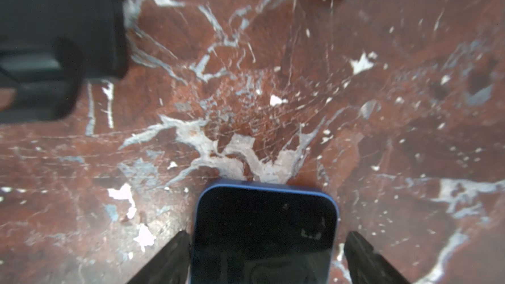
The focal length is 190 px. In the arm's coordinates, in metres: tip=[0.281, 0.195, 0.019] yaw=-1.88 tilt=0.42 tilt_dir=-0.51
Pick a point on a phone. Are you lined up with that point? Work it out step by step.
Phone: pixel (262, 242)
Where the gripper would land: (267, 238)
Error right in the image ~ -0.003 m
Error up in the image ~ -0.002 m
Image right, in the arm's axes = (cos(yaw), sin(yaw)) = (cos(-1.88), sin(-1.88)) = (-0.304, -0.953)
Image up, in the arm's axes = (-sin(yaw), cos(yaw)) = (0.953, -0.304)
Move = error right * image right + error up * image up = -0.003 * (-0.304, -0.953) + (-0.002) * (0.953, -0.304) = (-0.001, 0.003) m
Goal = tip + move = (0.281, 0.195) + (-0.001, 0.003) = (0.280, 0.198) m
Distance to move = sqrt((-0.001)**2 + 0.003**2) = 0.003 m
Lined up (within 0.02 m)? 0.003 < 0.02, so yes
